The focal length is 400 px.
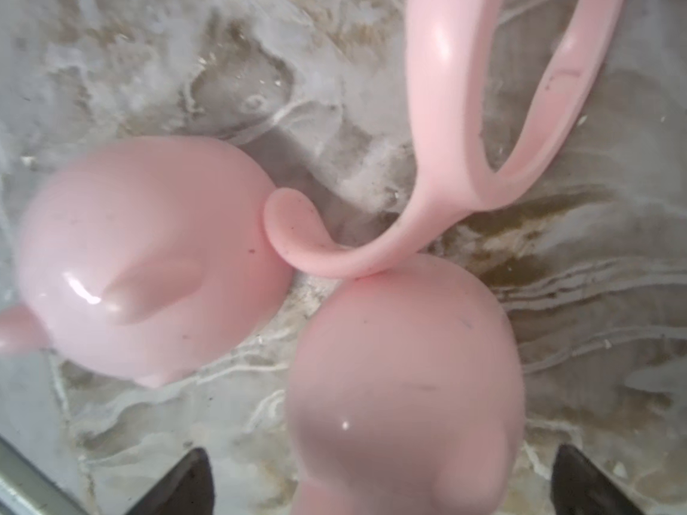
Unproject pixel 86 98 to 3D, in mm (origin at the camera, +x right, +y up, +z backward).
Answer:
(-89, 52, -148)

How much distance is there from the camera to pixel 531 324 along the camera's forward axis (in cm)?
12.0

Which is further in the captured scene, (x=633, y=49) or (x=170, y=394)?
(x=170, y=394)

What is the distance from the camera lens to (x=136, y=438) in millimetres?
173

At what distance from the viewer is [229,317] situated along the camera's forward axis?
11.1cm

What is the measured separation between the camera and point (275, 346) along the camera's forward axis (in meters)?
0.147

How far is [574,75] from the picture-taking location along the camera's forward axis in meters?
0.095

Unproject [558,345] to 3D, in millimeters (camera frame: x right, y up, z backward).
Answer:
(67, -25, -119)

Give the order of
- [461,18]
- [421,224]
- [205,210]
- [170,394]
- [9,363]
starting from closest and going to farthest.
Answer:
[461,18], [421,224], [205,210], [170,394], [9,363]

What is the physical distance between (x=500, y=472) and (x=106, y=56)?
0.542ft

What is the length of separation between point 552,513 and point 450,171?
0.404 feet

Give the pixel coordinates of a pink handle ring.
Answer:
[503,71]

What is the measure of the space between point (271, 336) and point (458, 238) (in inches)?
2.86

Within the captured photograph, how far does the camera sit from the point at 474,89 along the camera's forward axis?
0.195 feet

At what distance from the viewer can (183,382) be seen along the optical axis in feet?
0.529

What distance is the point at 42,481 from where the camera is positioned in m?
0.195

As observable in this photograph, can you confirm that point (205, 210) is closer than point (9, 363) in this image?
Yes

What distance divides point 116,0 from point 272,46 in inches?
2.23
